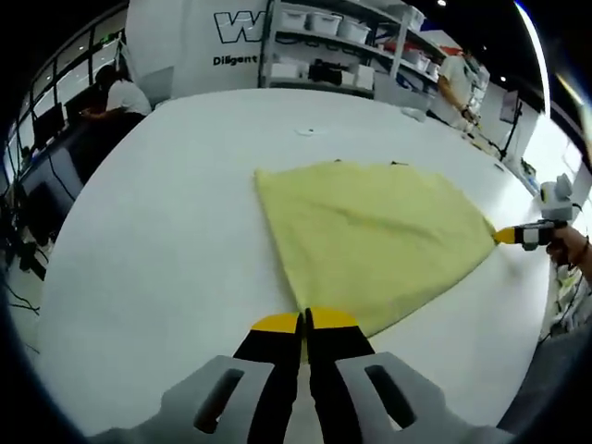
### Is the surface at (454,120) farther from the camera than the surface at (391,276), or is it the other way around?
The surface at (454,120).

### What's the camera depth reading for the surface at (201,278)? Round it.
14 centimetres.

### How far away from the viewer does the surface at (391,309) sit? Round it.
13 centimetres.

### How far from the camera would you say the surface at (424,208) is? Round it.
22 centimetres.

